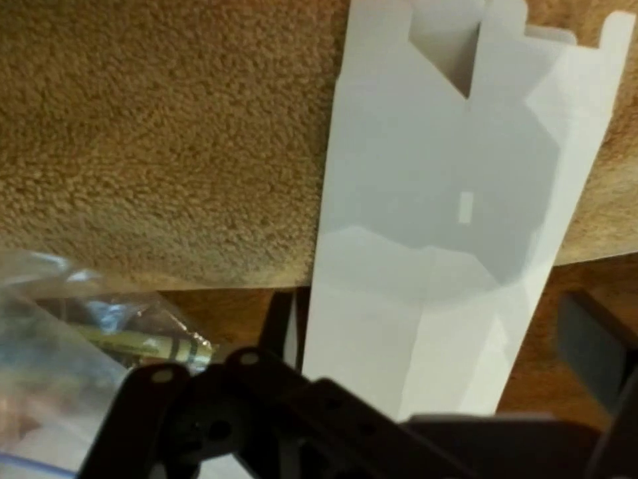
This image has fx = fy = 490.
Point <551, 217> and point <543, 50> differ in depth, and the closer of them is point <543, 50>.
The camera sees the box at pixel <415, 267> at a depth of 19 cm.
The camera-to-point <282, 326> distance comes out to 13 cm.
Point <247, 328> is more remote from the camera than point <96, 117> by 5 cm.
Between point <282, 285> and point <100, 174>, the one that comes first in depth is point <100, 174>.
